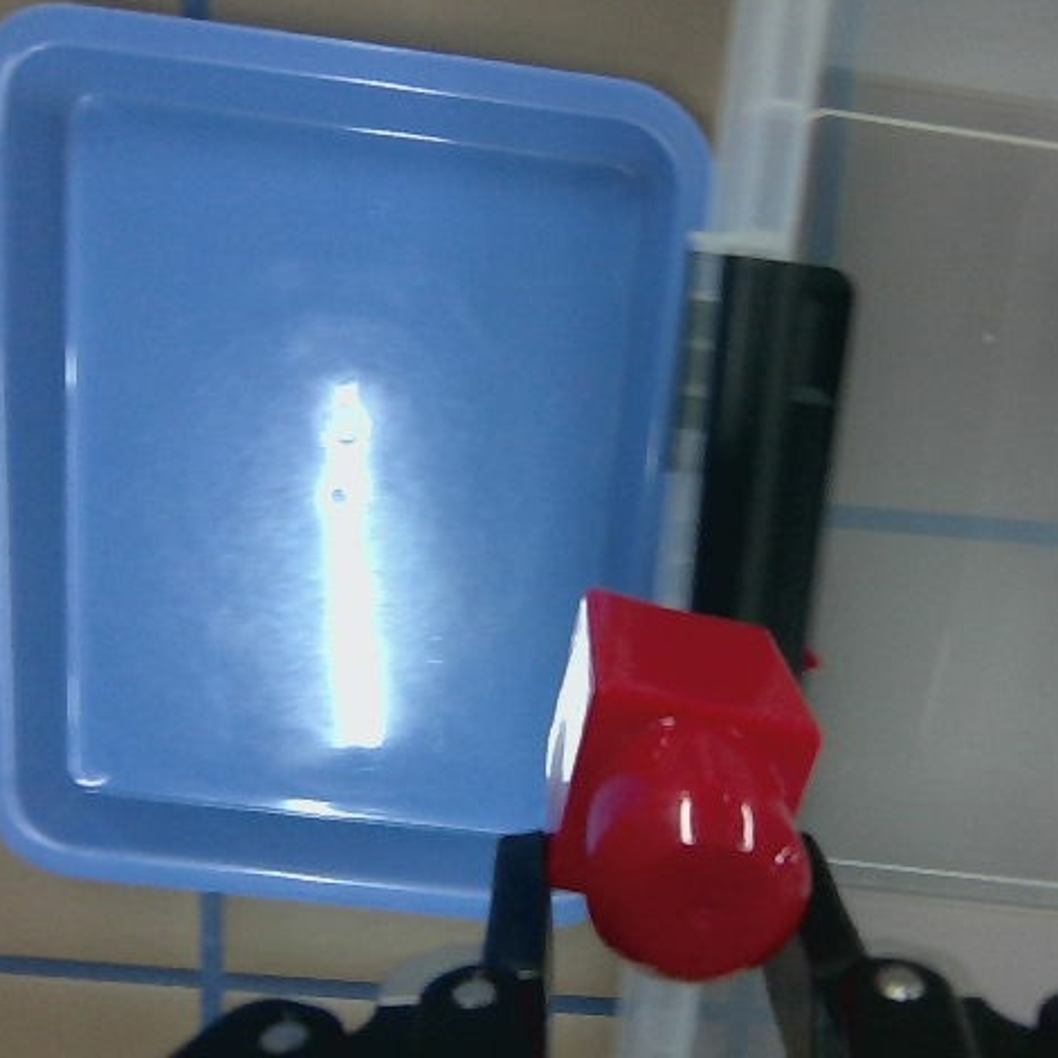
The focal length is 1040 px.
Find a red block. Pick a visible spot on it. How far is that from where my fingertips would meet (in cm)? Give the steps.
Where the fingertips would meet: pixel (655, 896), depth ≈ 16.0 cm
Red block: pixel (690, 760), depth ≈ 13.3 cm
Ahead = object depth - fingertip depth = 13.3 - 16.0 = -2.7 cm
Right of the fingertips ≈ 0.2 cm
Down from the fingertips ≈ -2.7 cm
Straight-line distance = √(ahead² + right² + down²) = √((-2.7)² + 0.2² + (-2.7)²) = 3.8 cm
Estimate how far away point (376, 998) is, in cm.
46.4
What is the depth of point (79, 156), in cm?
37.1
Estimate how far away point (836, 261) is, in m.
0.384
